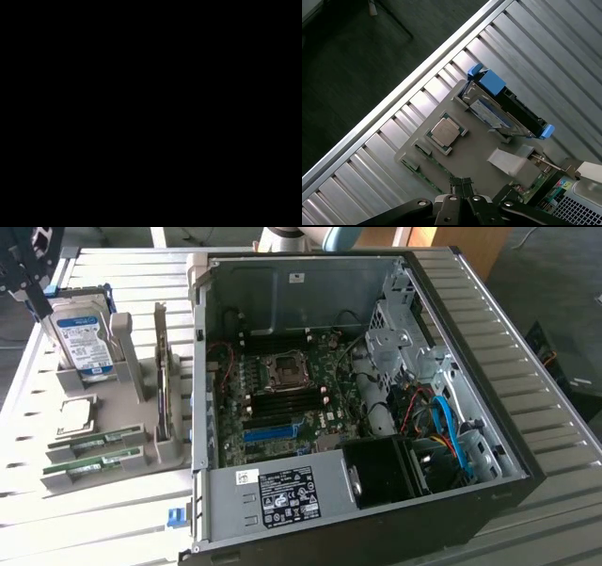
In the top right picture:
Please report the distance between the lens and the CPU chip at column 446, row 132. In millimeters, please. 342 millimeters
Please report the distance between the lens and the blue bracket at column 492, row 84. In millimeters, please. 211 millimeters
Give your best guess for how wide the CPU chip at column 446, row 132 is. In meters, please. 0.044 meters
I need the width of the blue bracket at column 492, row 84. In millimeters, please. 26 millimeters
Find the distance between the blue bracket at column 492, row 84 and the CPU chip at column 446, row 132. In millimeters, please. 157 millimeters
